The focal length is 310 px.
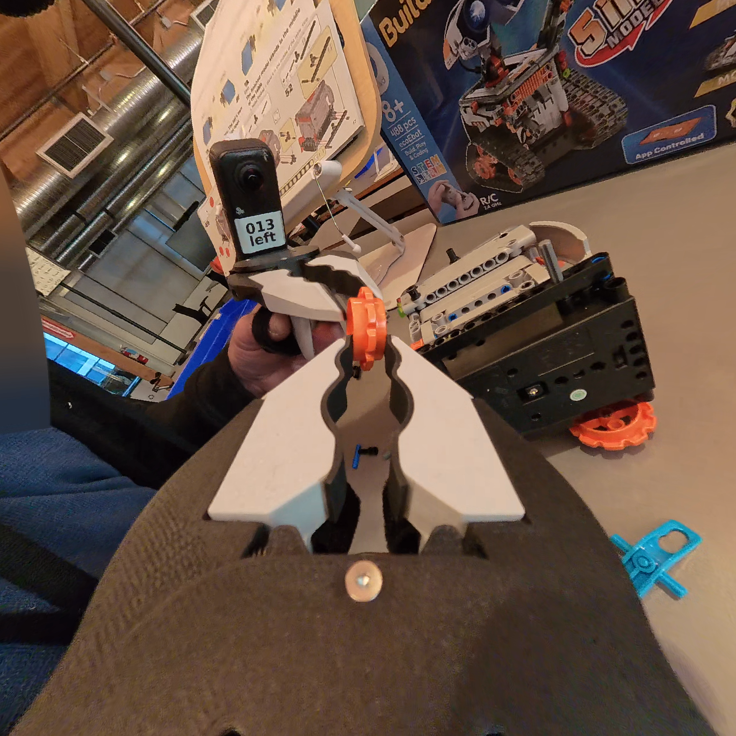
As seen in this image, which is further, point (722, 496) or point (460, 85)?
point (460, 85)

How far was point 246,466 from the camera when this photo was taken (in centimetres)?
7.2

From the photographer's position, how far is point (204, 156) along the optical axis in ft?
1.573

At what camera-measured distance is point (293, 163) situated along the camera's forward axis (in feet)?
1.185

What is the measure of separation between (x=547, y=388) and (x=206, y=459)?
0.154 metres

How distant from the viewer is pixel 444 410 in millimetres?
90

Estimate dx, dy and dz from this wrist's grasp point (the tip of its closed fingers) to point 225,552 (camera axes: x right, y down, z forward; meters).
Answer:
(-0.027, 0.049, -0.096)

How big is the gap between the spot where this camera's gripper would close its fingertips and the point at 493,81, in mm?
288

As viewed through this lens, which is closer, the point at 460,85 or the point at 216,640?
the point at 216,640

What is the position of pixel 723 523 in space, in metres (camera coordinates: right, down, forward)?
(0.158, 0.069, 0.137)

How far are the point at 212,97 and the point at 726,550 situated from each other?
0.669m

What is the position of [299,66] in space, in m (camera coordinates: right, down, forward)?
(-0.073, -0.321, 0.329)

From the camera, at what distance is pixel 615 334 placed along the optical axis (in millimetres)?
136

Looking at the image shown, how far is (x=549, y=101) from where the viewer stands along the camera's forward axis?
261mm

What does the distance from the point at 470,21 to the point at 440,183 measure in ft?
0.492

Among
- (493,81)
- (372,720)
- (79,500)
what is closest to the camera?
(372,720)

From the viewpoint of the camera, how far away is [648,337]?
0.196 m

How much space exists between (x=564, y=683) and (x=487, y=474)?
0.036 metres

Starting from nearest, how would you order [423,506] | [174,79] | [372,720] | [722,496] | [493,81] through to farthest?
[372,720]
[423,506]
[722,496]
[493,81]
[174,79]

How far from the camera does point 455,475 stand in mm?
71

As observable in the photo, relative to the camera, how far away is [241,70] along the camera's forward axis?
0.389 metres

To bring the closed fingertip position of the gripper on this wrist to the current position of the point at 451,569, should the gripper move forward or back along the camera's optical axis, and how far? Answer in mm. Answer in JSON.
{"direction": "back", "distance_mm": 101}

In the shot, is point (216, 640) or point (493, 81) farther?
point (493, 81)

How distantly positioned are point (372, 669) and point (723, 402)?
0.217m

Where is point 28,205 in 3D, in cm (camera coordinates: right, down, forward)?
(-363.1, -173.9, 329.9)

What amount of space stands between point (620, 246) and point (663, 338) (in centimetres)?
9.6

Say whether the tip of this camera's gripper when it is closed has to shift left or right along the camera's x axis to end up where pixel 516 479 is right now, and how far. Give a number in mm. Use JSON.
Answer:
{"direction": "right", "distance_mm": 33}
